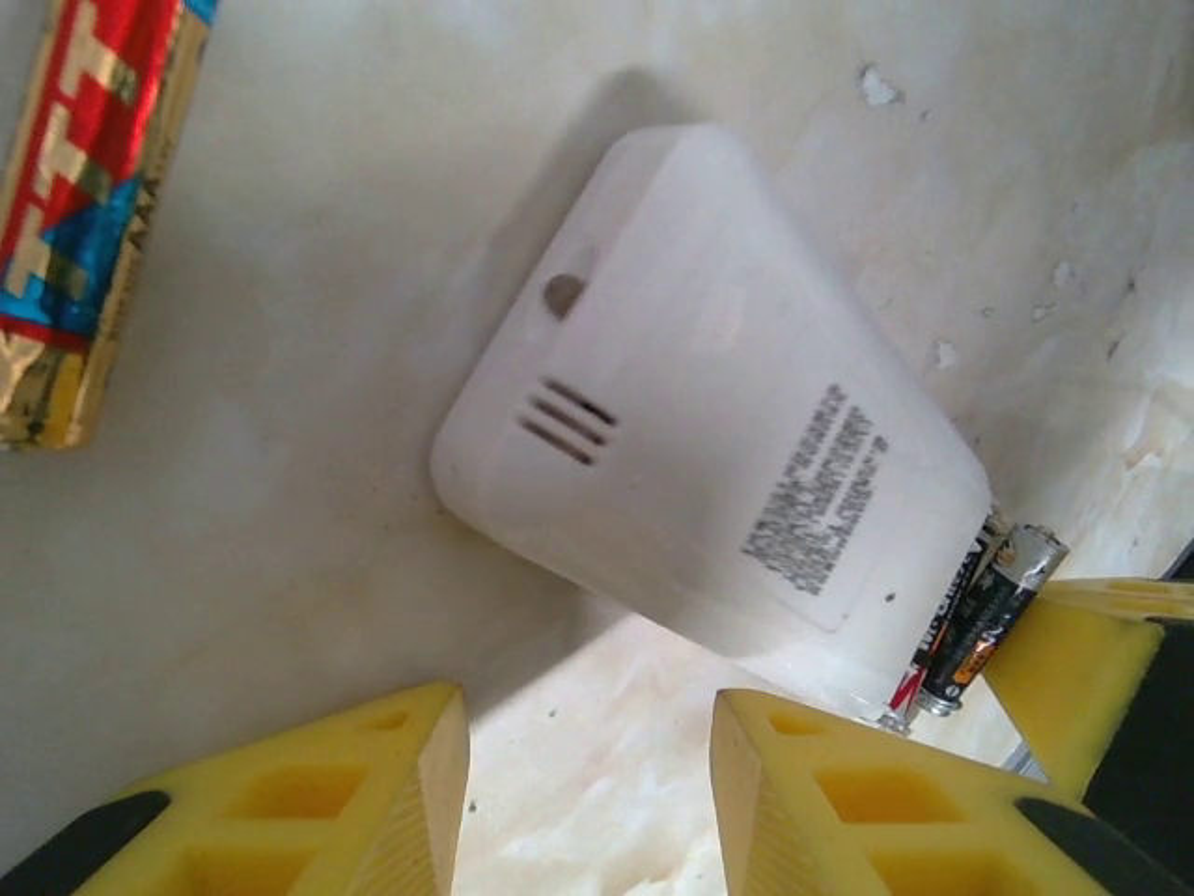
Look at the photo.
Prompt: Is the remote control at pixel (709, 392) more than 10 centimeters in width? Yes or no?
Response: no

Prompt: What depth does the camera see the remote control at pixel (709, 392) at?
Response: 8.5 centimeters

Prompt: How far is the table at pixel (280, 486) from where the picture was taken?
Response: 7.6 centimeters

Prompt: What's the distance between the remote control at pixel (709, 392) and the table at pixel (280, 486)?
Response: 4.8 centimeters

